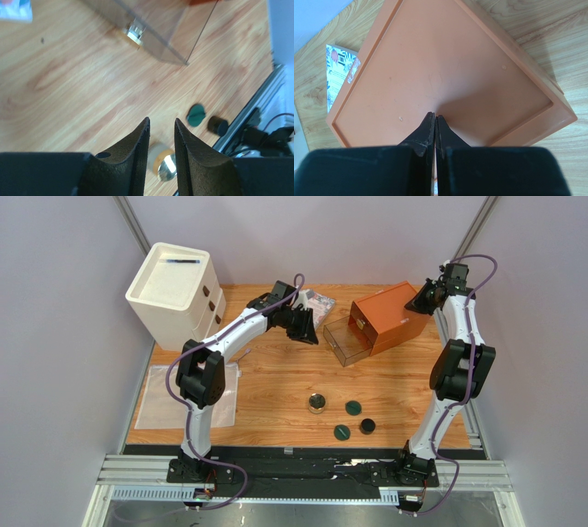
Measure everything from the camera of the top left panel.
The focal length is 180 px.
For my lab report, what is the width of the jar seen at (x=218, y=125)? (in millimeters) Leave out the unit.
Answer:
51
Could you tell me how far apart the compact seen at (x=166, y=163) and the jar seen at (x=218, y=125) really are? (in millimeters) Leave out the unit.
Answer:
169
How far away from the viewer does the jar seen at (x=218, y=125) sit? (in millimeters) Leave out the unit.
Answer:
410
